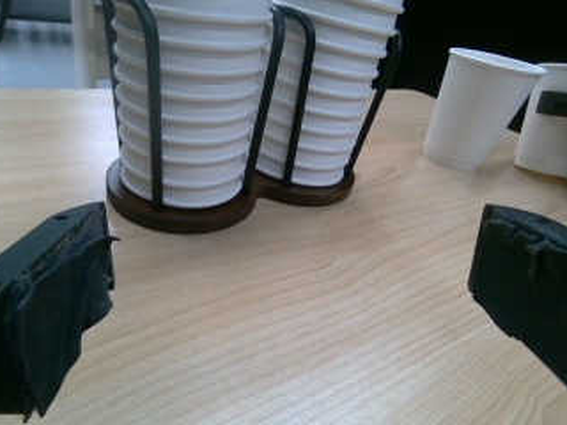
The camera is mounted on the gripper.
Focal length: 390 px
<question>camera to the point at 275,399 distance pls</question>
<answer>6.3 inches</answer>
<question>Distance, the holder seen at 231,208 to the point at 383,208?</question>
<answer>5.3 inches</answer>
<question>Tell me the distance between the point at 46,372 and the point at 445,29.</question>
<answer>64.4 inches</answer>
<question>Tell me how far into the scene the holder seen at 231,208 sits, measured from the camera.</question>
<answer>10.0 inches</answer>
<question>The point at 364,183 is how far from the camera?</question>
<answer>14.0 inches</answer>
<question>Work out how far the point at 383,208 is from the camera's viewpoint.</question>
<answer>12.7 inches</answer>
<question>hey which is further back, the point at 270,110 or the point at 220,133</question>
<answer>the point at 270,110</answer>
